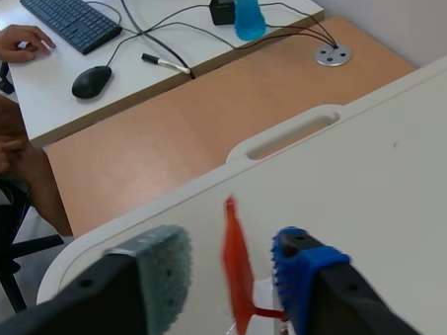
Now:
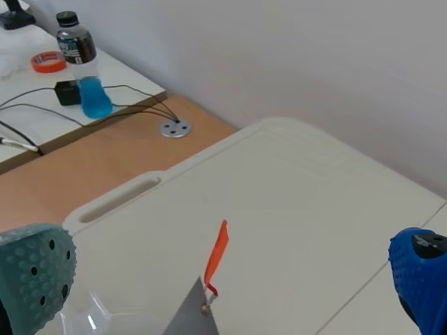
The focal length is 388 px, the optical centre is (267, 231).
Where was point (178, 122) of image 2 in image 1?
[336, 47]
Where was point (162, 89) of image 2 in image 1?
[320, 8]
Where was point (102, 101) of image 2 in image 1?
[256, 20]
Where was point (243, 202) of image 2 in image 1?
[444, 154]
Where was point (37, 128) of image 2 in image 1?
[190, 49]
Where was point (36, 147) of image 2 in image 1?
[188, 69]
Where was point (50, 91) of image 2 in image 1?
[205, 8]
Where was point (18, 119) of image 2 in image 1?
[173, 38]
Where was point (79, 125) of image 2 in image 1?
[231, 47]
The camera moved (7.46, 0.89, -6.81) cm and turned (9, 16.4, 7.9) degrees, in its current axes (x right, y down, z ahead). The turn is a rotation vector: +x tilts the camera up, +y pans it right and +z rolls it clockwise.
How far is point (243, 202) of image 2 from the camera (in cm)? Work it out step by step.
In image 1: (444, 154)
Lens distortion: small
With the camera's turn undone = (444, 154) rotated by (-9, -16.4, -7.9) degrees = (314, 206)
Shift in x = 314 − 243 = 71 px
Pixels from centre = 314 − 267 = 47 px
Depth = (focal length × move right − pixels from centre × move ahead) / shift = (388 × 7.46 − 47 × (-6.81)) / 71 = (2894.48 − (-320.07)) / 71 = 3214.55 / 71 = 45.3 cm
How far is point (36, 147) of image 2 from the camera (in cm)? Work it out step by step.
In image 1: (188, 69)
Lens distortion: too large to triangulate
Depth ≈ 83.0 cm
